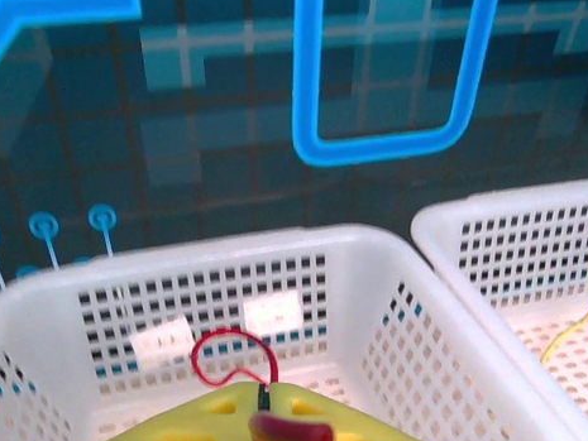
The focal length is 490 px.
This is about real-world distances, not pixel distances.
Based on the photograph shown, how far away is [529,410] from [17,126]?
0.984 feet

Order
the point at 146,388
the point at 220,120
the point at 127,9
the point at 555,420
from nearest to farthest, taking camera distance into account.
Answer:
the point at 555,420, the point at 127,9, the point at 220,120, the point at 146,388

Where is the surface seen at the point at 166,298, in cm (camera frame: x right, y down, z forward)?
(-8.3, 5.1, 31.4)

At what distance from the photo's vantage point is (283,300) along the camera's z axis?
339 millimetres

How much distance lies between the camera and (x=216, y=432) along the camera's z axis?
0.229 ft

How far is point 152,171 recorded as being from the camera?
30.6 centimetres

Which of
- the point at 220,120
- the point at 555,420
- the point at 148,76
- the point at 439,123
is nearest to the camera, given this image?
the point at 555,420

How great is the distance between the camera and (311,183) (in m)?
0.346

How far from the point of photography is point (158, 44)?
26.9 cm

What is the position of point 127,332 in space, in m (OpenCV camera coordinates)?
(-0.111, 0.074, 0.317)

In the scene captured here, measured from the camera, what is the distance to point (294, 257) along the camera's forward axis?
1.084ft

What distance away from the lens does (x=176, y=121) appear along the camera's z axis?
29.5 cm

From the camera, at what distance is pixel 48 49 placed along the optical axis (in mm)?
253

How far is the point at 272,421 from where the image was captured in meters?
0.072

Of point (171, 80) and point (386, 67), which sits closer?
point (171, 80)

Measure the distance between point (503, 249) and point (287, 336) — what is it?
180mm

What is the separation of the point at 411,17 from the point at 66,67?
0.204 meters

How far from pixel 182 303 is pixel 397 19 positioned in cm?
22.4

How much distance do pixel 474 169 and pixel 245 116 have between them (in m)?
0.185

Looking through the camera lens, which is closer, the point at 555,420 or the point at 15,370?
the point at 555,420

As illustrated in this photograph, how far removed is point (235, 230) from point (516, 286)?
234 millimetres

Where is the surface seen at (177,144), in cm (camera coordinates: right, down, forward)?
(-7.2, -4.7, 30.2)
